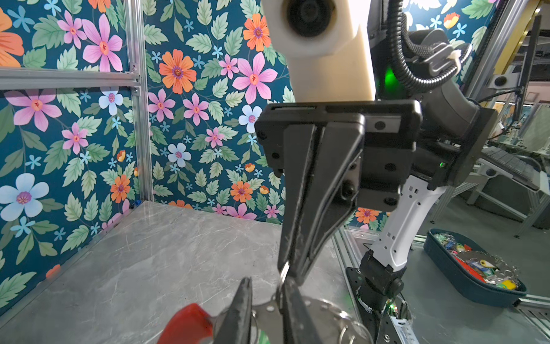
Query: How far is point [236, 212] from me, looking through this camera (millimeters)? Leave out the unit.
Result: 831
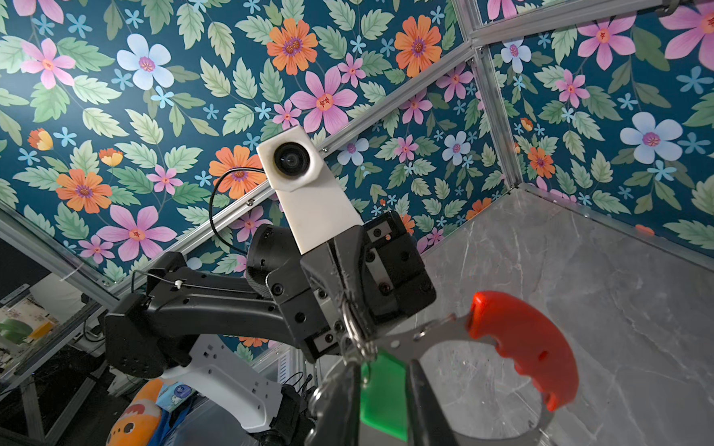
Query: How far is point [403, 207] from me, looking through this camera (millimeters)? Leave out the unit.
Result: 788
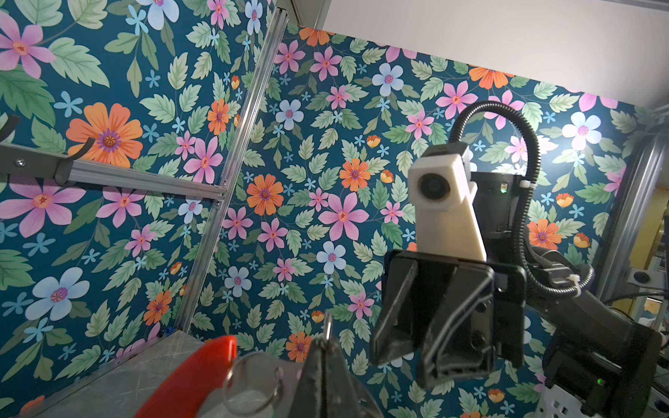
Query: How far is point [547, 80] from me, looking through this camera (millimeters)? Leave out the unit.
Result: 711
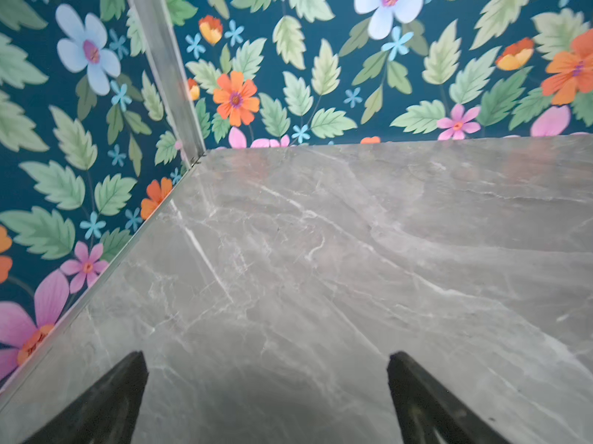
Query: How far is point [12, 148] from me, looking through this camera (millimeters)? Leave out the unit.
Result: 219
